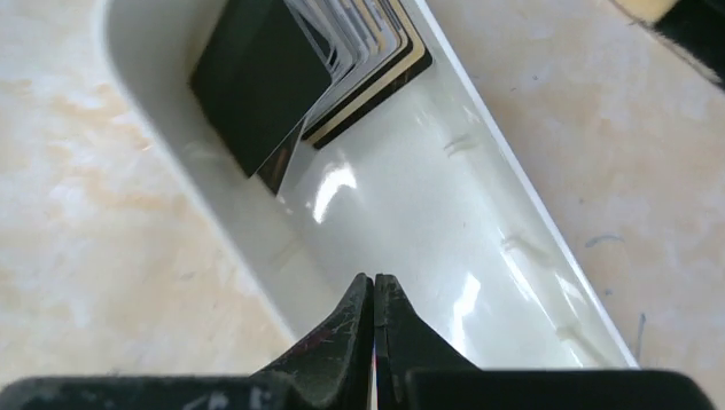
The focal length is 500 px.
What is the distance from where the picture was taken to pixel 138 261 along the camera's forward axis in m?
0.25

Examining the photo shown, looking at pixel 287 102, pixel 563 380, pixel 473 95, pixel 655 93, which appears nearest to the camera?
pixel 563 380

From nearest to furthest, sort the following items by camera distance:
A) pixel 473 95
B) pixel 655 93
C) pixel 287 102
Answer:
pixel 473 95 < pixel 287 102 < pixel 655 93

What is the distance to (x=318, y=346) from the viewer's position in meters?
0.09

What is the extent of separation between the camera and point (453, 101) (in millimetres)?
237

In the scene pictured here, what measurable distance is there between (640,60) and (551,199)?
8.2cm

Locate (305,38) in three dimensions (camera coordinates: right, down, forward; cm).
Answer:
(-1.9, -5.6, 17.0)

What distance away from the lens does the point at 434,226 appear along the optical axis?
0.25 meters

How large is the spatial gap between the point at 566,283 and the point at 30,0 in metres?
0.30

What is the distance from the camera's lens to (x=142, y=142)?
0.821 ft

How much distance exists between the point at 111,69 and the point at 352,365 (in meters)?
0.14

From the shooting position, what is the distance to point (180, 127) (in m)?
0.19

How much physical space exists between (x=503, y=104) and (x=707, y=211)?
0.392ft

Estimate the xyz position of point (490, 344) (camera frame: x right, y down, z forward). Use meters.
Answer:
(0.066, 0.072, 0.251)

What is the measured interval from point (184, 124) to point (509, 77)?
0.15 meters

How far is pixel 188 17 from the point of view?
0.650ft

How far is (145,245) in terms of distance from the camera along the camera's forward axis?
25.4 centimetres

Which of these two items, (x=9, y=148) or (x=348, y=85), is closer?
(x=348, y=85)

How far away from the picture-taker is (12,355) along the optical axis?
0.26m

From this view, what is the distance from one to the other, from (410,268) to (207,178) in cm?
11.1

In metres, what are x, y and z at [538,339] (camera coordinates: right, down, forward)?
(0.091, 0.070, 0.250)

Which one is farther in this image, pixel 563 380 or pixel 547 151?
pixel 547 151

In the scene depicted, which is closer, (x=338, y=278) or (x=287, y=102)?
(x=287, y=102)
